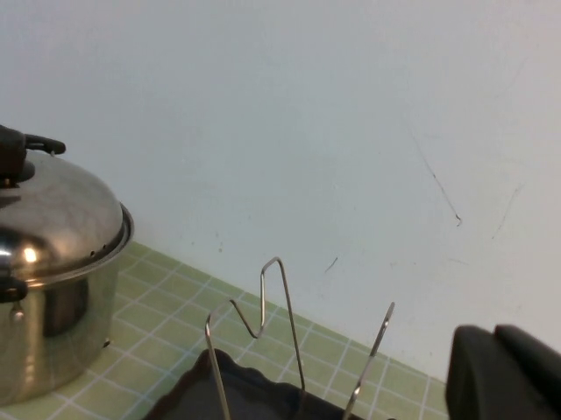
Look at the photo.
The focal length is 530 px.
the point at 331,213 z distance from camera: 61.4cm
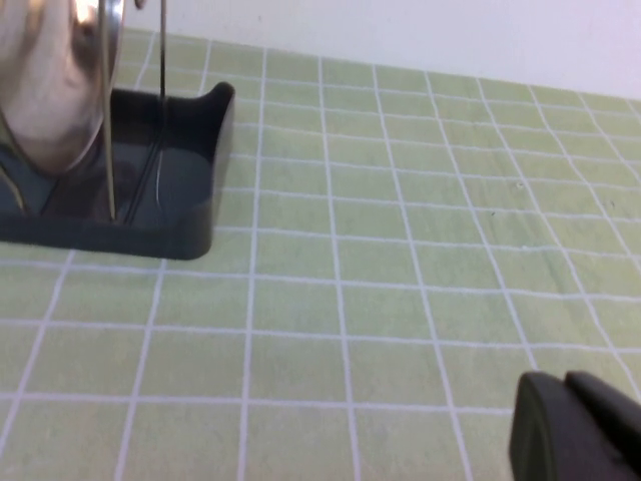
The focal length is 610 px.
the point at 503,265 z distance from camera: 38.4cm
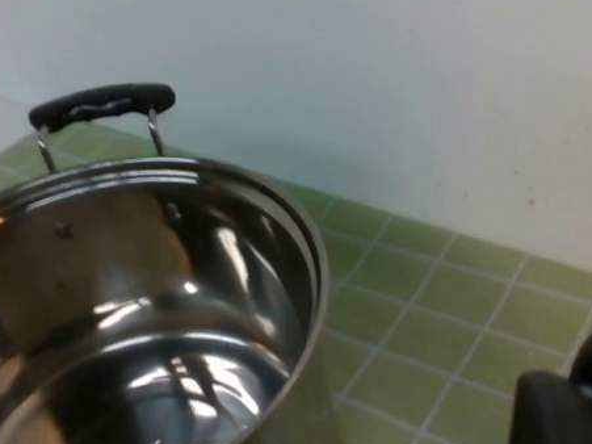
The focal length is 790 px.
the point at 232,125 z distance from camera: 62.9cm
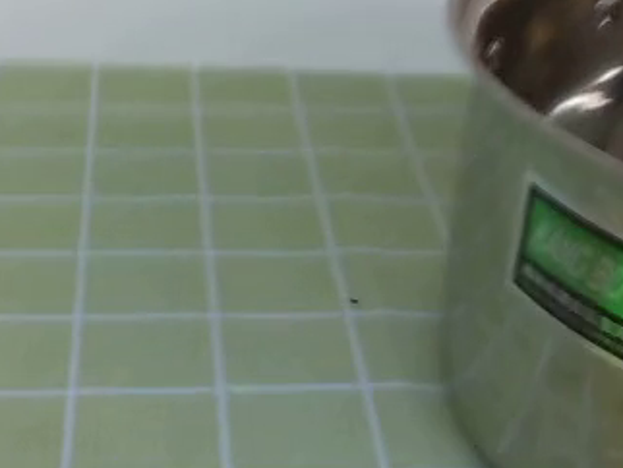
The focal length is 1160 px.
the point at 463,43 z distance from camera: 34.7cm
